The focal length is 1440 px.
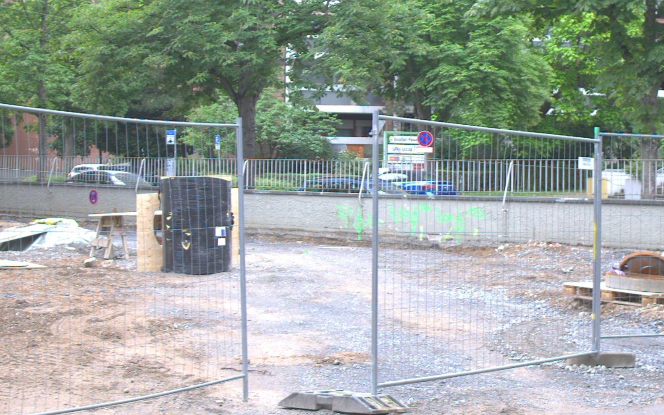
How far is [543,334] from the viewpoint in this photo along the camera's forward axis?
14.9 meters

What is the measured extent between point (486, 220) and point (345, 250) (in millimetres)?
3272

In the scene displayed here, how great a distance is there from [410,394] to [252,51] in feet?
88.9

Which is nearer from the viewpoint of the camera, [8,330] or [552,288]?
[8,330]

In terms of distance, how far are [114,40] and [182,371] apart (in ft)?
104

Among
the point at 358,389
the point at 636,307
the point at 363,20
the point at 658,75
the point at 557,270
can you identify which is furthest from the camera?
the point at 363,20

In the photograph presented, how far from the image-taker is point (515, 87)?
55.2 metres

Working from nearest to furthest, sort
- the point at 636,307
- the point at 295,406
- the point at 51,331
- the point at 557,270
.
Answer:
1. the point at 295,406
2. the point at 51,331
3. the point at 636,307
4. the point at 557,270

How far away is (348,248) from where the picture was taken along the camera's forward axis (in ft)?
93.1

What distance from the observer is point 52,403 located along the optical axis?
383 inches

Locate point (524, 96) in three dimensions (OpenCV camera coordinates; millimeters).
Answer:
(7416, -4248, 55559)

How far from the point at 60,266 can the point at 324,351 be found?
9.81m

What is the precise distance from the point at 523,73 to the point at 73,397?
153 ft

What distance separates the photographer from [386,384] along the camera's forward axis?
11.6 meters

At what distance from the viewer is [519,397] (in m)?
10.6

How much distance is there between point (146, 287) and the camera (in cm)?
1969

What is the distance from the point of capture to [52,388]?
33.5 feet

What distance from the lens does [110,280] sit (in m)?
20.7

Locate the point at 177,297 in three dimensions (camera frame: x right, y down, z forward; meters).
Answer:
(-1.98, 1.14, 18.31)

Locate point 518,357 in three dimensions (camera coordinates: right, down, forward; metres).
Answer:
(1.72, 1.37, 13.28)

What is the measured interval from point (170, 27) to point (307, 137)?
32.5 m

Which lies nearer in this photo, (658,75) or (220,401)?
(220,401)

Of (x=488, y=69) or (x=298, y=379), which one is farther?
(x=488, y=69)
